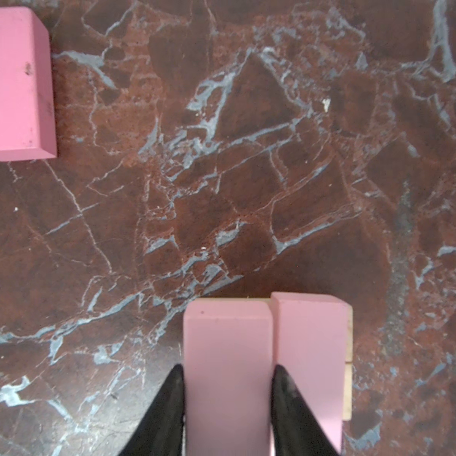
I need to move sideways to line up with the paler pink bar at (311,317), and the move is 3.6 centimetres right.
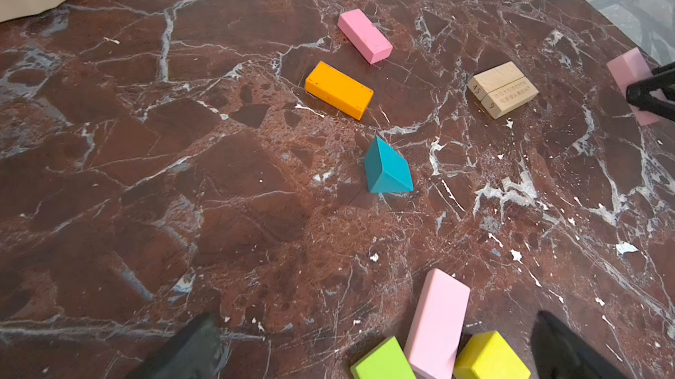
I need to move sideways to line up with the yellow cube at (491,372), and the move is 7.3 centimetres right.
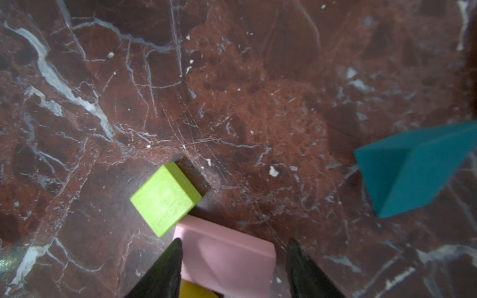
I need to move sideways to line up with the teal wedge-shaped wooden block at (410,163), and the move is 7.3 centimetres right.
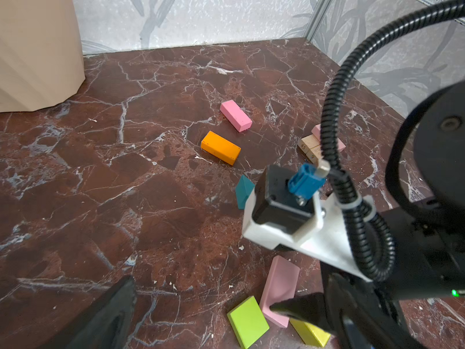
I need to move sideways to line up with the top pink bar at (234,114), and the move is 1.2 centimetres right.
